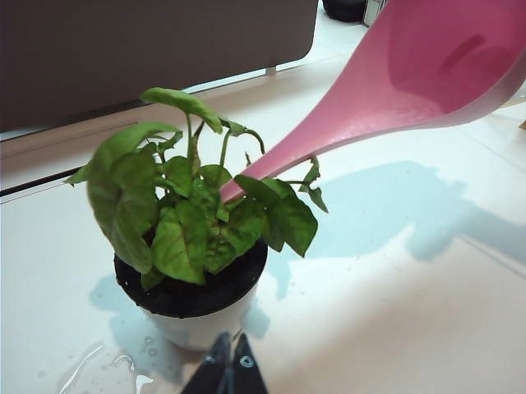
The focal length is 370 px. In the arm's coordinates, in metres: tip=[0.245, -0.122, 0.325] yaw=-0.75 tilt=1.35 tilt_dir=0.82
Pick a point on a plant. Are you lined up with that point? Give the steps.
Plant: pixel (189, 238)
Spot straight below the gripper: below the picture
Offset right in the picture ~ -0.043 m
Offset up in the picture ~ 0.113 m
Picture right, in the arm's axes = (cos(yaw), sin(yaw)) = (cos(-0.75), sin(-0.75)) = (0.732, -0.682)
Picture up, in the arm's axes = (-sin(yaw), cos(yaw)) = (0.682, 0.732)
Move = offset right * picture right + offset up * picture up = -0.043 * (0.732, -0.682) + 0.113 * (0.682, 0.732) = (0.046, 0.112) m
Target = tip + move = (0.245, -0.122) + (0.046, 0.112) = (0.291, -0.010) m
Distance to move = sqrt(0.046**2 + 0.112**2) = 0.121 m
Lined up (within 0.02 m)? 0.121 >= 0.02, so no
